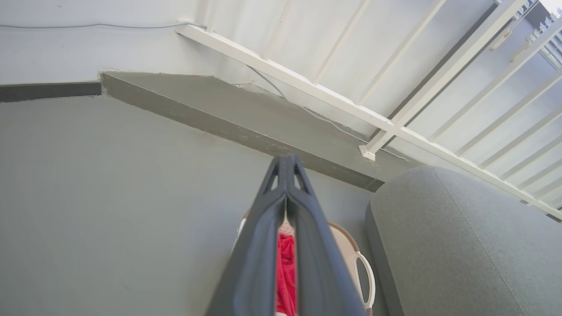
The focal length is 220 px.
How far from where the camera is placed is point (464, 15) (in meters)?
0.795

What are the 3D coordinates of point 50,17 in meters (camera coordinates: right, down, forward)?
(-0.502, -0.305, 0.422)

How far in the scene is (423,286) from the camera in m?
0.470

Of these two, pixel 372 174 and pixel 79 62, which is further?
pixel 372 174

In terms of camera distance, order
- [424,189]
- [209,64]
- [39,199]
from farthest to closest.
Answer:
[209,64] > [424,189] > [39,199]

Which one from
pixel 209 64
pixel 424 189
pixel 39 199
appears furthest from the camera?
pixel 209 64

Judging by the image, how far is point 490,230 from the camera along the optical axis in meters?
0.446

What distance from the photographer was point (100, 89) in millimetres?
613

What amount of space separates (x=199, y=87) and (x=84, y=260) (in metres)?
0.578

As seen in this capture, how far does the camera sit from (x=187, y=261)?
456 mm

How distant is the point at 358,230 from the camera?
73.8cm

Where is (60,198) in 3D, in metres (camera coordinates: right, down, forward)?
(-0.442, 0.082, 0.415)

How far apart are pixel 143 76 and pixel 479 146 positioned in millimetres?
1381

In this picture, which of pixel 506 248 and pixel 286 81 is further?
pixel 286 81

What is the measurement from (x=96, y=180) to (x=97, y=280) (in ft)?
0.698

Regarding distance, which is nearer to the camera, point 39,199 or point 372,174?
point 39,199

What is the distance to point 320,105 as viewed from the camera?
1.021 meters

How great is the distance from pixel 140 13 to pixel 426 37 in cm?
101.6

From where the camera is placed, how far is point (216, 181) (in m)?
0.616

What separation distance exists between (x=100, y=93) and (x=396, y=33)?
100.9cm

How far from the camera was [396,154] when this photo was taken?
1.150m

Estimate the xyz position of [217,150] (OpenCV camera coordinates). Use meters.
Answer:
(-0.200, -0.023, 0.693)

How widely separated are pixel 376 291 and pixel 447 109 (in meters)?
0.835
